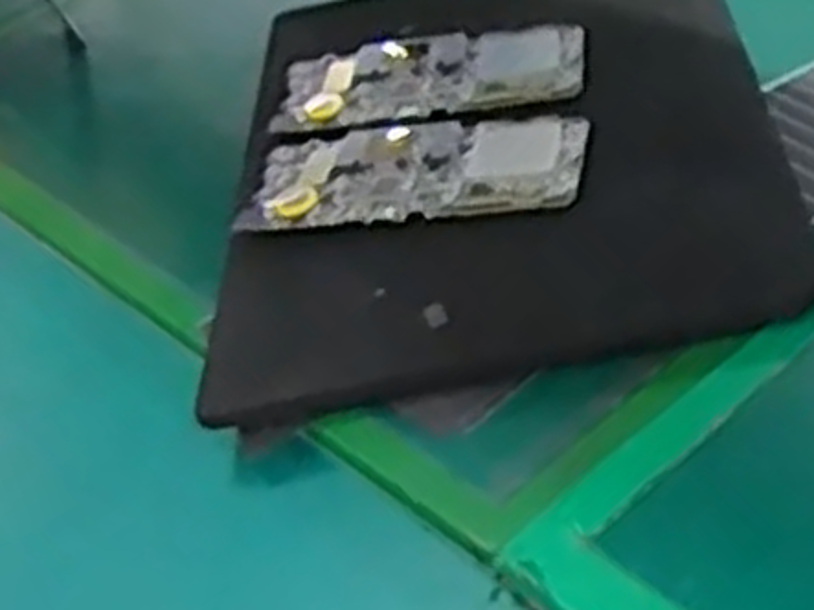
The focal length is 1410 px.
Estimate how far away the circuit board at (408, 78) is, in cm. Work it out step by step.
Endpoints: (280, 102), (586, 64)
True span ≈ 15.5 cm
Span in the image = sqrt((586 - 280)^2 + (102 - 64)^2) = 308 px
Depth = focal length * true span / span in the image = 1410 * 15.5 / 308 = 71.0 cm
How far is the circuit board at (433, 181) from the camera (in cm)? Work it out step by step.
Endpoints: (258, 185), (586, 158)
True span ≈ 15.0 cm
Span in the image = sqrt((586 - 258)^2 + (185 - 158)^2) = 329 px
Depth = focal length * true span / span in the image = 1410 * 15.0 / 329 = 64.3 cm
